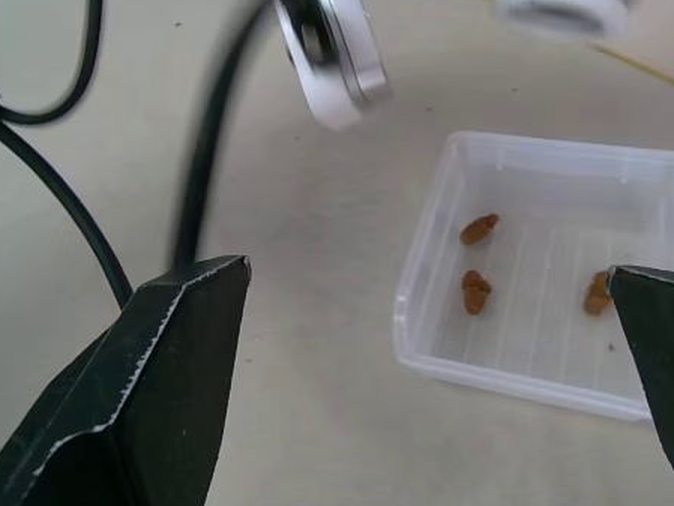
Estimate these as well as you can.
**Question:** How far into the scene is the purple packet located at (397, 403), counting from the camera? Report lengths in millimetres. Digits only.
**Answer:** Not in view

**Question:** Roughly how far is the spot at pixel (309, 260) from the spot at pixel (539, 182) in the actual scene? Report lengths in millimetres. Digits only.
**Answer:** 118

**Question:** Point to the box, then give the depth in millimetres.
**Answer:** (547, 266), 257 millimetres

